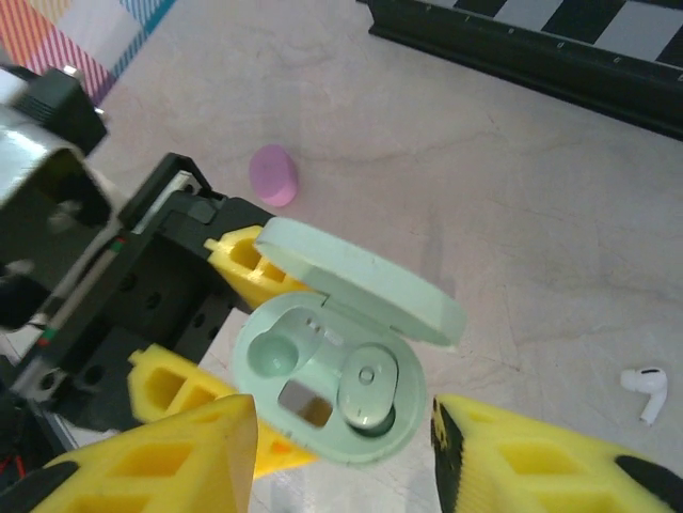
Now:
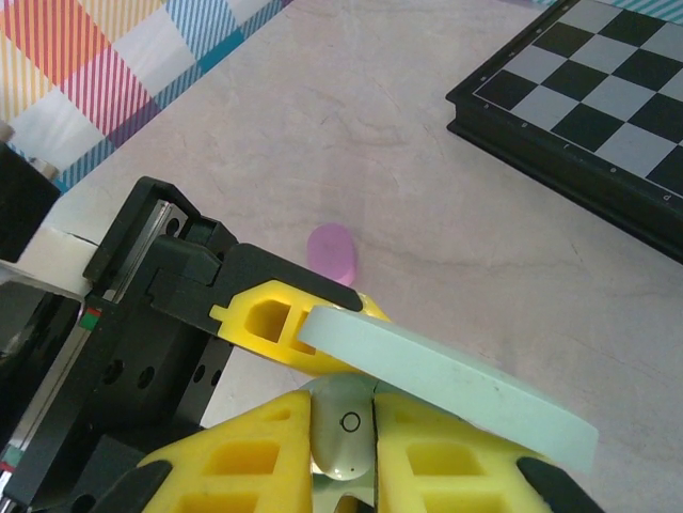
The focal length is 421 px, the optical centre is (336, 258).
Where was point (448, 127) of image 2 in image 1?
[370, 31]
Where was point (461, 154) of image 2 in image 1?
[384, 54]
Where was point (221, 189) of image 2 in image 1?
[177, 140]
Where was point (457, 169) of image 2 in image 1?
[381, 70]
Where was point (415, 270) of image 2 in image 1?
[349, 172]
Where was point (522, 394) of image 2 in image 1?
moved
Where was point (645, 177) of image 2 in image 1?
[540, 30]
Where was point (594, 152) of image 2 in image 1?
[494, 17]
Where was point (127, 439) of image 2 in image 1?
on the gripper
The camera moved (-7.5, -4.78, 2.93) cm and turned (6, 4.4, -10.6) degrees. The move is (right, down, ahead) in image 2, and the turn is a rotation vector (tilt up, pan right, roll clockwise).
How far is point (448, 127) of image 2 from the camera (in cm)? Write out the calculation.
Same point in image 1: (370, 31)
Lens distortion: small
With the camera's turn undone = (370, 31) rotated by (-6, -4.4, 10.6) degrees = (372, 93)
Parallax in x = 372 - 448 = -76 px
Pixels from centre = 372 - 336 = 36 px
Depth = (focal length · move right - pixels from centre · move ahead) / parallax = (421 · (-7.5) - 36 · 2.93) / (-76) = (-3157.5 - 105.48) / (-76) = -3262.98 / (-76) = 42.9 cm
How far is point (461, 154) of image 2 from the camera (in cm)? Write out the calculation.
Same point in image 1: (384, 54)
Lens distortion: small
With the camera's turn undone = (384, 54) rotated by (-6, -4.4, 10.6) degrees = (381, 116)
Parallax in x = 381 - 461 = -80 px
Pixels from centre = 381 - 336 = 45 px
Depth = (focal length · move right - pixels from centre · move ahead) / parallax = (421 · (-7.5) - 45 · 2.93) / (-80) = (-3157.5 - 131.85) / (-80) = -3289.35 / (-80) = 41.1 cm
